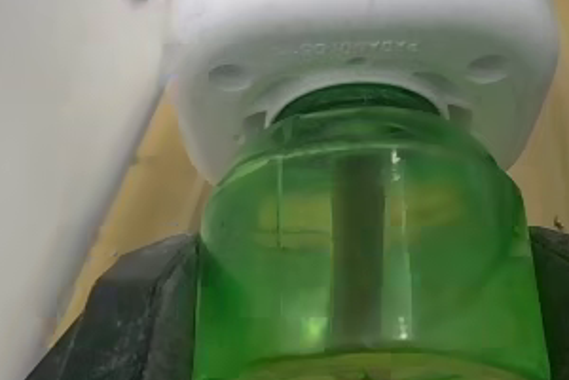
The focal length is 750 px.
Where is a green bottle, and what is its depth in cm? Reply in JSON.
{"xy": [368, 301], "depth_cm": 8.1}
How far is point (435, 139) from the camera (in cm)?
9.0
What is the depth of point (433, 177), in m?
0.087
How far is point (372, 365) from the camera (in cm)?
8.3
